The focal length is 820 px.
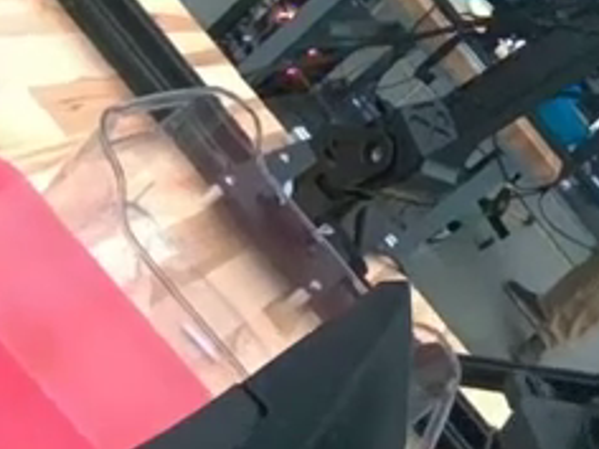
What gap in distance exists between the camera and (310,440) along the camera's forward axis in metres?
0.066

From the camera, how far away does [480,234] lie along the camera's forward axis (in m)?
3.580

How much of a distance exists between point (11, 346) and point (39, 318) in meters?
0.023

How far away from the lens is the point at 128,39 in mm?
737

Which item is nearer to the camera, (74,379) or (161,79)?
(74,379)

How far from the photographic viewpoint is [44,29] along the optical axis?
68.8 cm

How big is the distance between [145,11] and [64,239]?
436 millimetres

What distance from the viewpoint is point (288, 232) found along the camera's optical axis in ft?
2.228

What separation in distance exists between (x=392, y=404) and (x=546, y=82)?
53.3 cm

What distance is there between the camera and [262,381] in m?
0.078

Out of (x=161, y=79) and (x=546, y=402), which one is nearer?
(x=546, y=402)

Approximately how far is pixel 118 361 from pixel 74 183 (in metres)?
0.095

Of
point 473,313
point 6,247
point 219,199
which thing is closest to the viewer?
point 6,247

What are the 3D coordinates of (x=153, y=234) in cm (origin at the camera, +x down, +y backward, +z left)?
(0.6, -61.2, 9.8)

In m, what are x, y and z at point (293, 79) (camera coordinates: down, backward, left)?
(-0.468, -2.692, 0.012)

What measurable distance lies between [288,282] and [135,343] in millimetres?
257

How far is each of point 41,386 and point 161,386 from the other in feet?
0.212

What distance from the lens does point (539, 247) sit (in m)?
3.595

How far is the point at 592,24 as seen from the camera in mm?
554

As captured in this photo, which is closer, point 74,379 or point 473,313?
point 74,379

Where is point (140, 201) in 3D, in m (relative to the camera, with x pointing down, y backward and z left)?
(-0.018, -0.627, 0.109)

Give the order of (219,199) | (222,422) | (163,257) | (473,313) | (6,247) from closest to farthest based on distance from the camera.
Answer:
(222,422), (6,247), (163,257), (219,199), (473,313)

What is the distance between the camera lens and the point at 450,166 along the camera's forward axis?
0.624 metres
